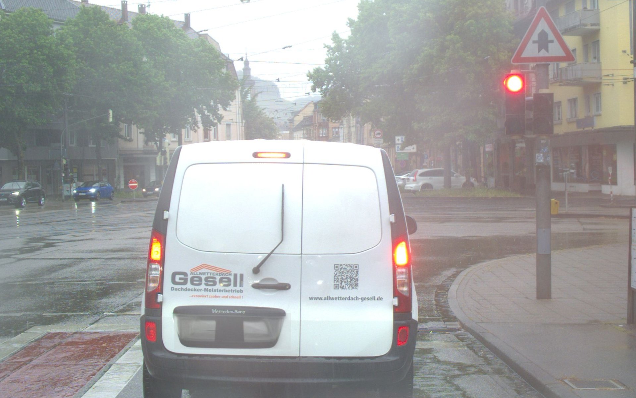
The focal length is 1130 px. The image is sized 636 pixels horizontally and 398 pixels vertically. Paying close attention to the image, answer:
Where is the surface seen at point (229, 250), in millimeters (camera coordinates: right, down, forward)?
(-523, 335, 6854)

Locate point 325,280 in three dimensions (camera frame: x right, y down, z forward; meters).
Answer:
(0.06, 0.51, 6.83)

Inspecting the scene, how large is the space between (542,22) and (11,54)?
65.9m

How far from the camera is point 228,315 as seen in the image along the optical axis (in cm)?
682

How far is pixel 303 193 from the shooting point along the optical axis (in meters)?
6.89

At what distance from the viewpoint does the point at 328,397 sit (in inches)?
267

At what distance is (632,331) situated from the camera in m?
11.5

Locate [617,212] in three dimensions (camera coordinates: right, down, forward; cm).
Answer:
(310, 18, 1168)

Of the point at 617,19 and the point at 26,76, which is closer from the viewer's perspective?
the point at 617,19

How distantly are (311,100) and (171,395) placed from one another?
6.39 ft

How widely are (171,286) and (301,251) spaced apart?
0.82m

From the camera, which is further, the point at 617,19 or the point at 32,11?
the point at 32,11

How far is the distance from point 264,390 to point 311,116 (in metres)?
1.65

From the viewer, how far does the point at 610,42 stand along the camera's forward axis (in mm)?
11701

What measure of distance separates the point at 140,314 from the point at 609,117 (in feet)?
21.5

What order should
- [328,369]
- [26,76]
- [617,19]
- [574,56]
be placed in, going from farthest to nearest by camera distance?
[26,76] → [574,56] → [617,19] → [328,369]

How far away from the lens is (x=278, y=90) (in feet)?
22.4

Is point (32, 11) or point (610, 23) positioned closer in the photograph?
point (610, 23)

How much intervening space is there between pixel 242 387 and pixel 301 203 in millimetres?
1149

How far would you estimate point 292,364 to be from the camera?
22.4ft

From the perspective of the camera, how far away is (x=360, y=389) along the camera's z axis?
6784 mm

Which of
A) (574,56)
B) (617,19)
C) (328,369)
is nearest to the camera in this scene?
(328,369)

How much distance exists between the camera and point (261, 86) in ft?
22.3
